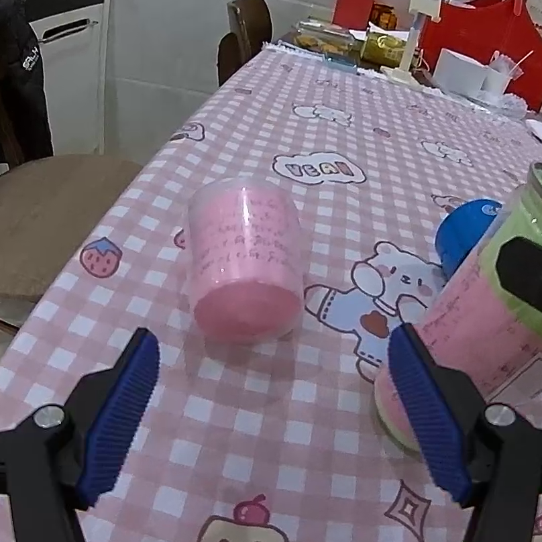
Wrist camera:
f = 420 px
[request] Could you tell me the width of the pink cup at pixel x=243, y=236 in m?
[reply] 0.055 m
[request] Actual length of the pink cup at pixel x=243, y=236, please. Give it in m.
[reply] 0.086 m
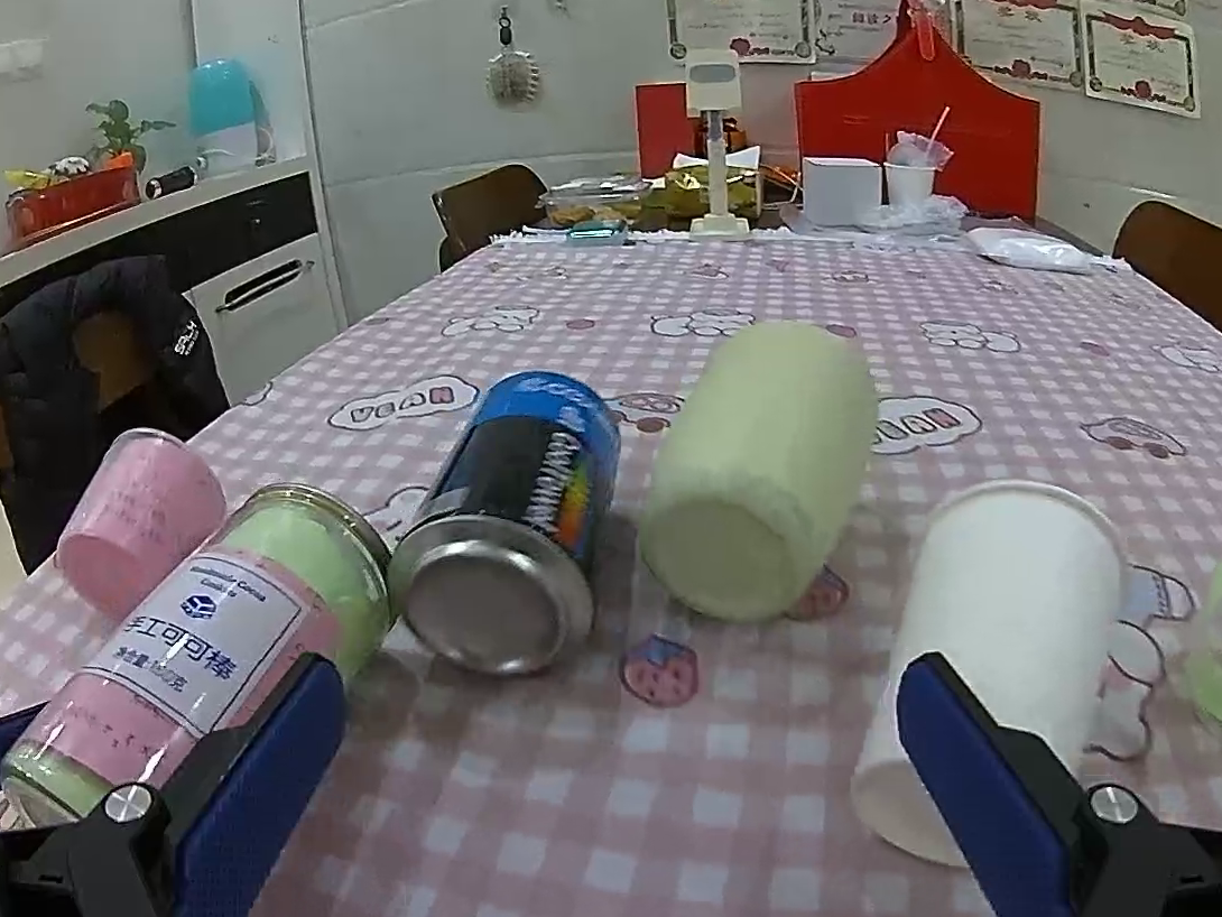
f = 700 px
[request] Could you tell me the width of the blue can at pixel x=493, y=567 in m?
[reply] 0.055 m
